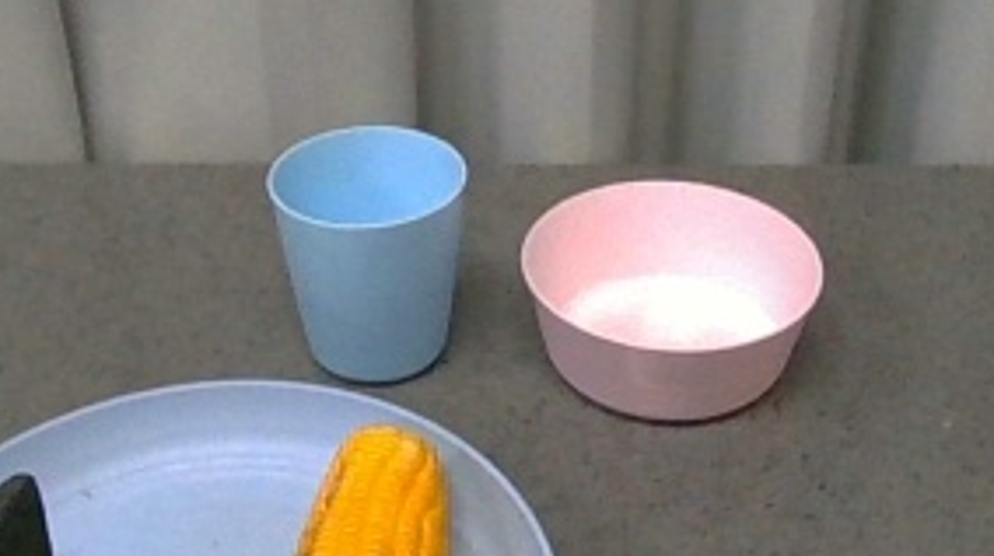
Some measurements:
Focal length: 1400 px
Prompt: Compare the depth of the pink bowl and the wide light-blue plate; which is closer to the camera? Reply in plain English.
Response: I'd say the wide light-blue plate.

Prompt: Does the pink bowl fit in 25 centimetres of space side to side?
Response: yes

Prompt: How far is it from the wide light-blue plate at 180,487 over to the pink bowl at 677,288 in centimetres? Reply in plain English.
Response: Just about 22.9 centimetres.

